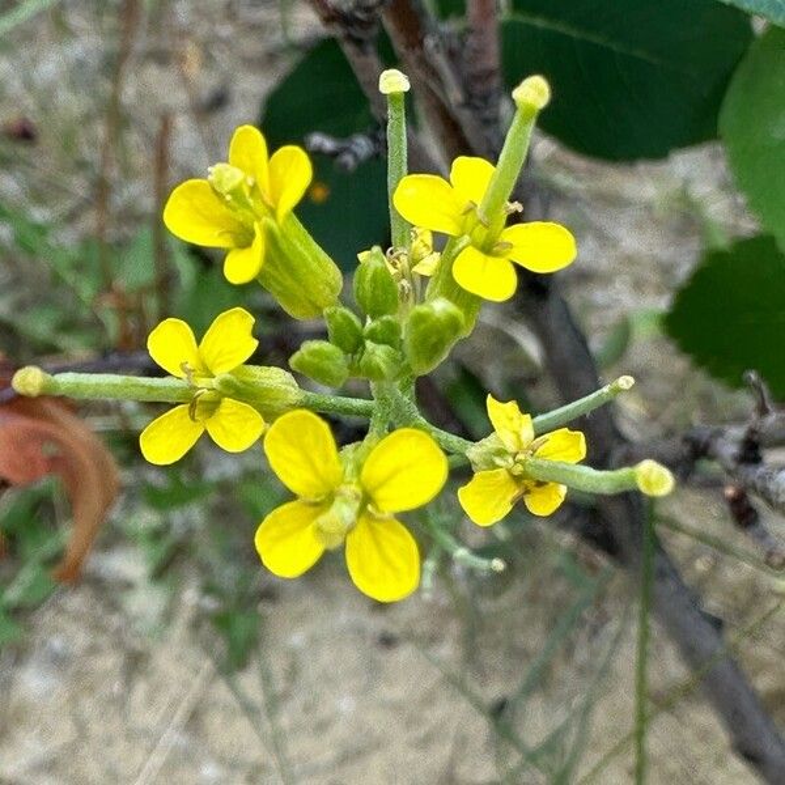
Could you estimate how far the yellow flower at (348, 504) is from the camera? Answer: About 95 mm.
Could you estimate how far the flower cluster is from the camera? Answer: About 101 mm.
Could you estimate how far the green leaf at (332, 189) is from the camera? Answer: About 164 mm.
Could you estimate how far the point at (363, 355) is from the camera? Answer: About 102 mm.
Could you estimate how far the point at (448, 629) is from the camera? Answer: About 185 mm.
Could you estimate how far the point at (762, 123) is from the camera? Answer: About 130 mm.
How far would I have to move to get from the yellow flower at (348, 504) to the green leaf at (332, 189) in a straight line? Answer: I get 74 mm.
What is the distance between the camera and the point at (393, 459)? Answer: Looks like 93 mm.
